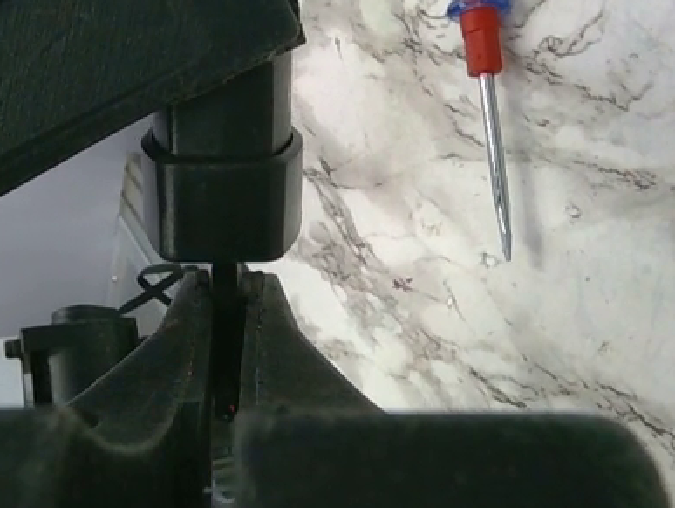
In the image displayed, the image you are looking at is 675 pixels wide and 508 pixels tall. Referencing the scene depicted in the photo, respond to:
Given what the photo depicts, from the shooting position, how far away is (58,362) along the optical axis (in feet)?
1.30

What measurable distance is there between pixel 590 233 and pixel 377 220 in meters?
0.12

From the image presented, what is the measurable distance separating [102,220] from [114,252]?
4.0 cm

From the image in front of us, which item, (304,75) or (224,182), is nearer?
(224,182)

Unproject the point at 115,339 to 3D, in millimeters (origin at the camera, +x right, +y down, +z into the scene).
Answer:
(-137, 53, 416)

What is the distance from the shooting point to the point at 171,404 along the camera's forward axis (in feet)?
0.27

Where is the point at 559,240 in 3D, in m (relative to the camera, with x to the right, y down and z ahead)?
(0.081, -0.006, 0.263)

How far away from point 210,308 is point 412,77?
0.23m

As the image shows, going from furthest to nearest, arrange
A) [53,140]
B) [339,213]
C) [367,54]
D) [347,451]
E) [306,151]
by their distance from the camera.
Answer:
[306,151], [339,213], [367,54], [53,140], [347,451]

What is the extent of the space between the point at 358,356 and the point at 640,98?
19.7cm

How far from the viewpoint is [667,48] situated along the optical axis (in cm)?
22.3

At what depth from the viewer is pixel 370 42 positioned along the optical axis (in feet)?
1.14

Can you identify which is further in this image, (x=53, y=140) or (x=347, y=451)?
(x=53, y=140)

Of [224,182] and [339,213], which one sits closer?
[224,182]

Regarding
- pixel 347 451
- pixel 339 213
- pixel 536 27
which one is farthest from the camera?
pixel 339 213

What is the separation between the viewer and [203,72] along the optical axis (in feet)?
0.29

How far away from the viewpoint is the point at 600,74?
0.797 ft

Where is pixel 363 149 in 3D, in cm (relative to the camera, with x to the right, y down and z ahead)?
(1.3, -5.5, 35.8)

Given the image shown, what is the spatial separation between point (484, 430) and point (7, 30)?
3.05 inches

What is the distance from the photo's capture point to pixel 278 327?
0.11m

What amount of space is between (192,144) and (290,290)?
0.33m

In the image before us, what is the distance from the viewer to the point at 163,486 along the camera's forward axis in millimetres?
66

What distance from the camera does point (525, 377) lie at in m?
0.28
